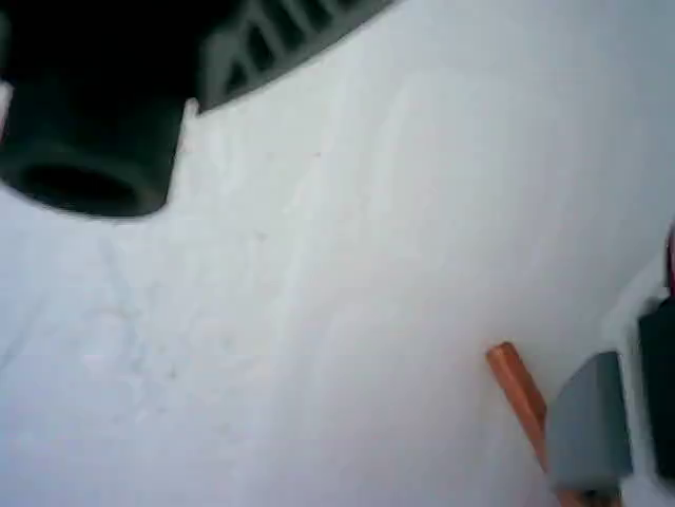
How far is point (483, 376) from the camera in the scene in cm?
29.7

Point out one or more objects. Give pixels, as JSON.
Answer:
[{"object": "black sleeve", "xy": [90, 127]}]

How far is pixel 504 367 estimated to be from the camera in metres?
0.286

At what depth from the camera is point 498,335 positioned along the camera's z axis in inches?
11.77

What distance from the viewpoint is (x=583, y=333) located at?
30.2 cm

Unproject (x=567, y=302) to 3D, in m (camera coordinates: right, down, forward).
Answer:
(0.149, 0.035, 0.302)

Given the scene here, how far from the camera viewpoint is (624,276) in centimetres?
30.5

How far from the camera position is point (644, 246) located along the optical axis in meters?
0.307

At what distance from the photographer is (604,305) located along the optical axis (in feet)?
0.996

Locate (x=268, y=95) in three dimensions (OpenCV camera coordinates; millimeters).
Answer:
(-39, -93, 297)

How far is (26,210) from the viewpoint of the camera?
0.287 metres
